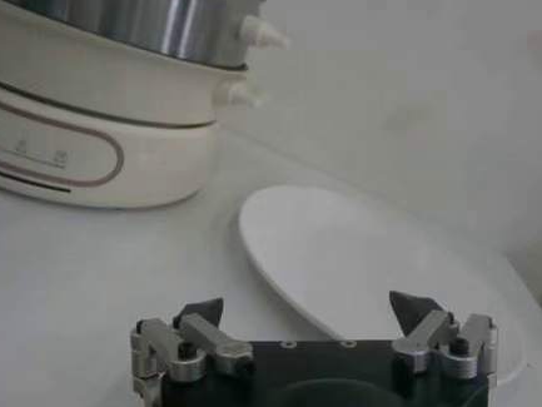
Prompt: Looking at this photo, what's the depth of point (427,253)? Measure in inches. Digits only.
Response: 21.3

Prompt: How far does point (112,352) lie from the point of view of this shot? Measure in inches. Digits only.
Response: 9.9

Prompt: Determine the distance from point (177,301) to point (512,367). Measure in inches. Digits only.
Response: 11.5

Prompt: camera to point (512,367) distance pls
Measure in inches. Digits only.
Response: 13.7

